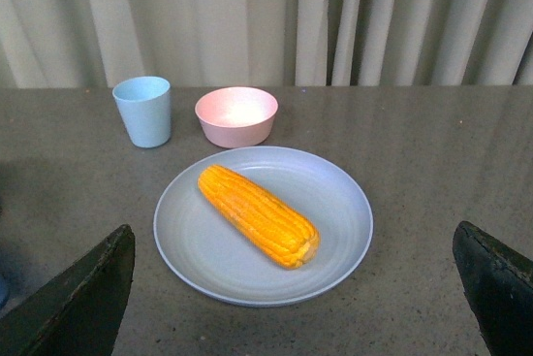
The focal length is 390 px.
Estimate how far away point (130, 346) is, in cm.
30.7
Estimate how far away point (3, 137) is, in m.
0.571
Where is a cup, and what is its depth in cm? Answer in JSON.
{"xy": [149, 108], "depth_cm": 50.5}
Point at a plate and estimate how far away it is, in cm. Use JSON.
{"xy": [201, 246], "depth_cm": 38.5}
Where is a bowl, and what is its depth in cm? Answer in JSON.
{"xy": [235, 115], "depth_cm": 60.6}
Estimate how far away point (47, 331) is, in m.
0.064
